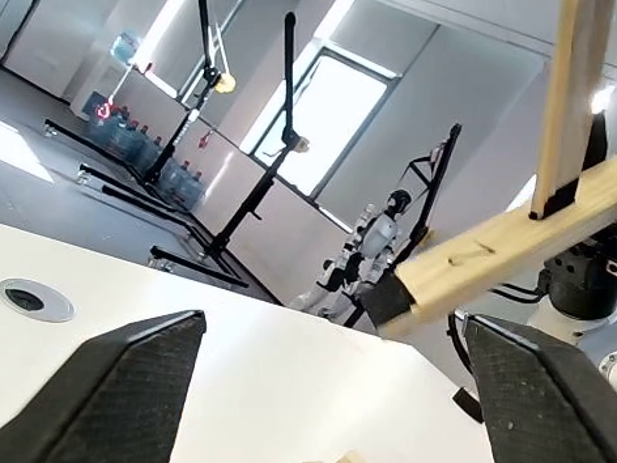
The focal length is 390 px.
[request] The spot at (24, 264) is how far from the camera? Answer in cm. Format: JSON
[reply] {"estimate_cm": 39.6}
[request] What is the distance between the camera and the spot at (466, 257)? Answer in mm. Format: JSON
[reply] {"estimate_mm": 216}
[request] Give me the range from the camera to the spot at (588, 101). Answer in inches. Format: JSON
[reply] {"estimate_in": 8.0}
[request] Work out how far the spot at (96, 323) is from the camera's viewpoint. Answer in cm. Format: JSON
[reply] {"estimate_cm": 38.0}
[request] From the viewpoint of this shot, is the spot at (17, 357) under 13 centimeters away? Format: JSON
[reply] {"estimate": false}
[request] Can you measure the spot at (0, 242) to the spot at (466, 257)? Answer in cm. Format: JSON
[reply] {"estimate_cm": 42.1}
